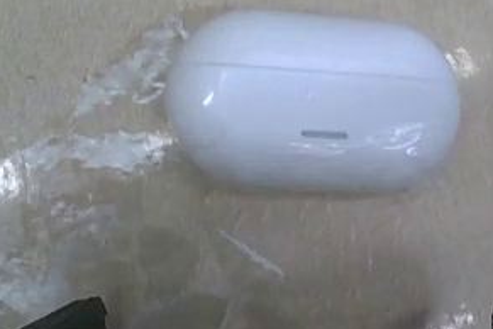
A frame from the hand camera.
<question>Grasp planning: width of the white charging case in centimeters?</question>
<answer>3.8 cm.</answer>
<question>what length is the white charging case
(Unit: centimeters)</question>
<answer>6.5 cm.</answer>
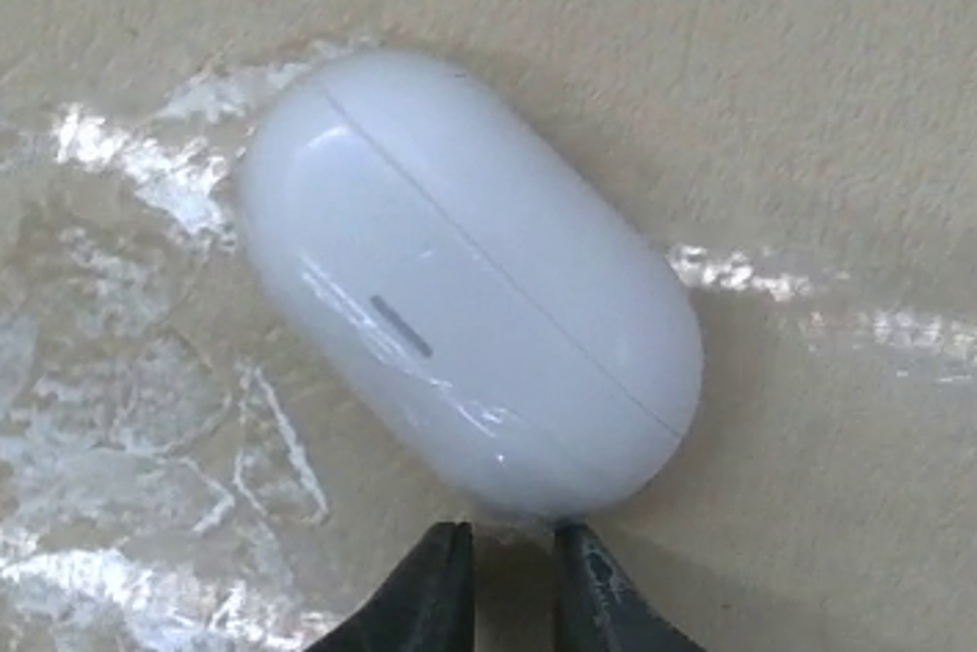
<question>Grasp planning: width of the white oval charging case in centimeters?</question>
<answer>3.8 cm.</answer>
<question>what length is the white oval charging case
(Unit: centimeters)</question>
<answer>6.5 cm.</answer>
